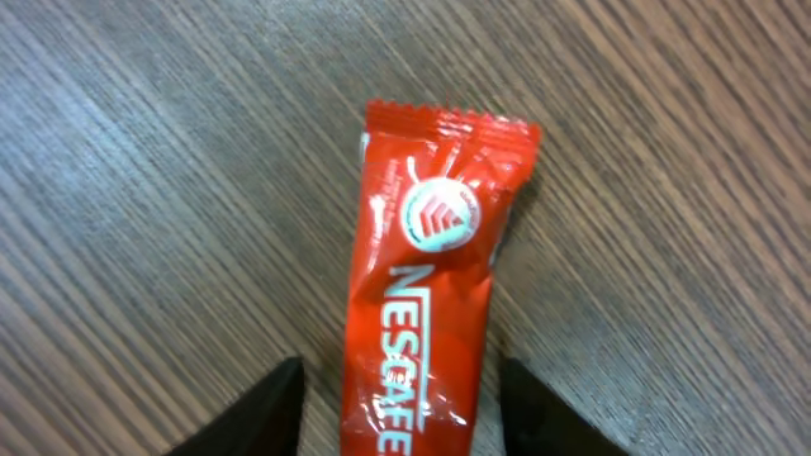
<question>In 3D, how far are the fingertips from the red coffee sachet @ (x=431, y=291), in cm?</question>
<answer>around 3.1 cm</answer>
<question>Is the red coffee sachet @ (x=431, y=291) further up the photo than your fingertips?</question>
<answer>yes</answer>
